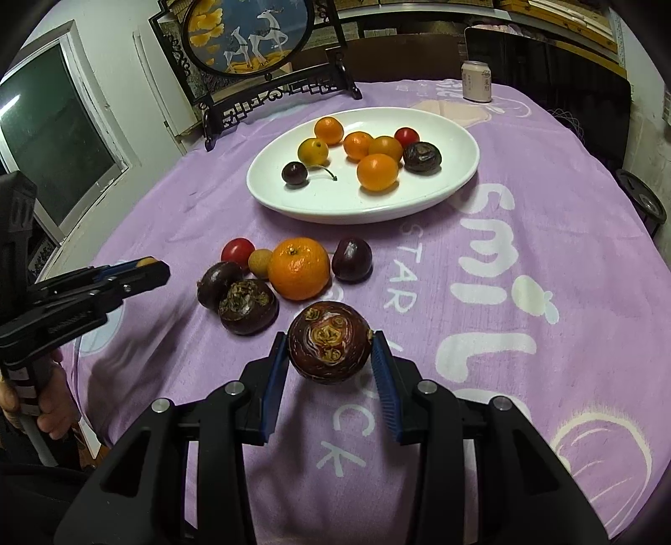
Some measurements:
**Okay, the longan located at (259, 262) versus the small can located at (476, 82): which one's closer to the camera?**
longan

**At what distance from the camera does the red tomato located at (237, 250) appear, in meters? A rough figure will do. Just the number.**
0.21

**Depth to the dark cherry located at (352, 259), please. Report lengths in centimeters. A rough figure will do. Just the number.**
17

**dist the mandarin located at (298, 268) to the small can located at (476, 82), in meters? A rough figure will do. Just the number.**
0.52

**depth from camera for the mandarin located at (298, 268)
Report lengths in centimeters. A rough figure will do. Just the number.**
17

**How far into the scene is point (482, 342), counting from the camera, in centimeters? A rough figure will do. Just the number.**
13

